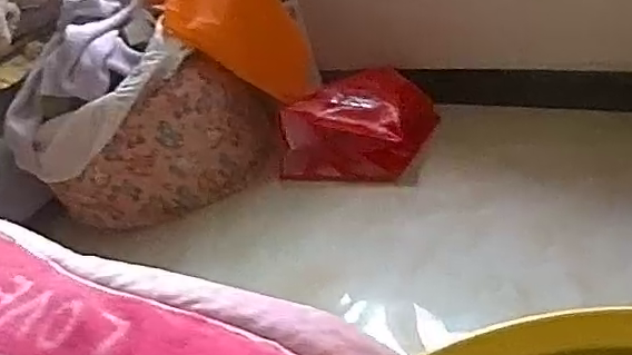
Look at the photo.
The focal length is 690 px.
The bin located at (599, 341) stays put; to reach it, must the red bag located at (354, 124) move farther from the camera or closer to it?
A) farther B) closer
B

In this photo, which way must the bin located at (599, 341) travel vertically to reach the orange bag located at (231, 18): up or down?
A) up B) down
A

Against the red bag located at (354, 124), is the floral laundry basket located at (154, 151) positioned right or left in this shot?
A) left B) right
A

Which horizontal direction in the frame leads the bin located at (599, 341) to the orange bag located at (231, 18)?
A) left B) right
A

